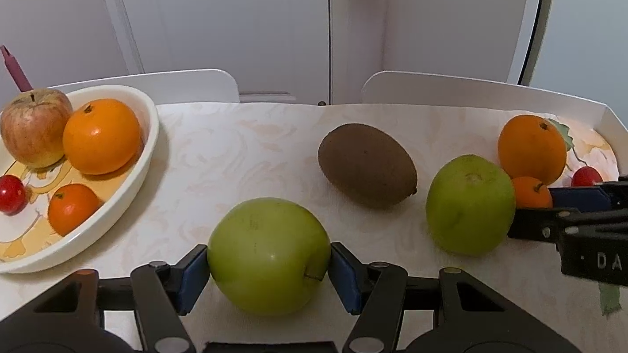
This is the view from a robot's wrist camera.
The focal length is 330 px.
Seen from the camera, does reaching the red-yellow apple at pixel (32, 124) from its right put the hand between the kiwi and the red-yellow apple at pixel (32, 124)?
yes
Should I advise someone starting from the kiwi to search to the left in the image for the red-yellow apple at pixel (32, 124)?
yes
If a background remover erased everything farther away than the nearer of the large green apple at pixel (268, 250) and the red cherry tomato at pixel (7, 196), would the large green apple at pixel (268, 250) be erased?
no
If the red cherry tomato at pixel (7, 196) is pushed straight away from the large green apple at pixel (268, 250), which way does the red cherry tomato at pixel (7, 196) slide in the image, left or right?
left
Suppose the robot is aiming for the red cherry tomato at pixel (7, 196) but is positioned above the large green apple at pixel (268, 250) by mistake. To fix this, should it move left or right?
left
If a depth image from this camera shows near things brighter, would the kiwi appear darker than the large green apple at pixel (268, 250)?
yes
